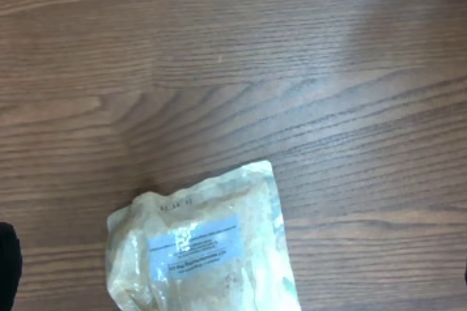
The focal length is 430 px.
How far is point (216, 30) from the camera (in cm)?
37.4
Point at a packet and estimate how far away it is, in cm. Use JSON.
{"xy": [199, 264], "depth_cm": 32.7}
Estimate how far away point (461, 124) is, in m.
0.366
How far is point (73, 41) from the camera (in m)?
0.372
